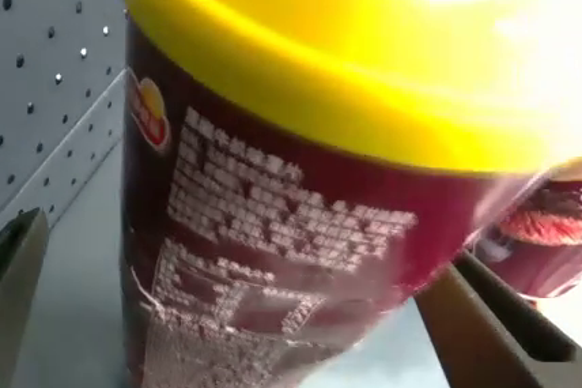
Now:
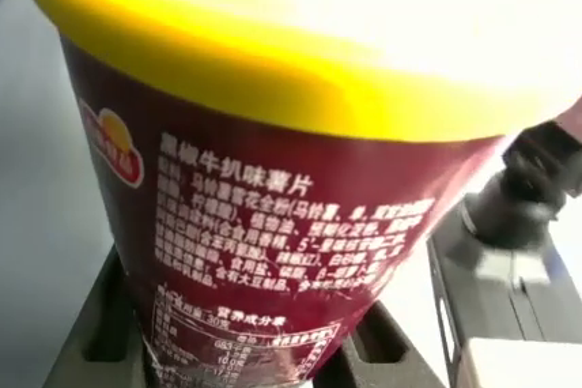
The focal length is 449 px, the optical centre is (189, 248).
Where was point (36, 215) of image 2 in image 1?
hidden
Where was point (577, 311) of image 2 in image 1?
out of view
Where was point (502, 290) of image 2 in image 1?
out of view
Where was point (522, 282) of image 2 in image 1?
out of view
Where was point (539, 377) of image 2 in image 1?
out of view
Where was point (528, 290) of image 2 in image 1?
out of view
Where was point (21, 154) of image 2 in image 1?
hidden
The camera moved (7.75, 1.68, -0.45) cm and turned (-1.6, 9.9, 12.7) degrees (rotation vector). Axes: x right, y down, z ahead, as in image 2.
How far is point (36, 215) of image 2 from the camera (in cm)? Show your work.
Same point in image 1: hidden, so can't triangulate
Estimated depth ≈ 28.2 cm
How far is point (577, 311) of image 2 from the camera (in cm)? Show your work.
Same point in image 1: out of view, so can't triangulate
Estimated depth ≈ 46.2 cm
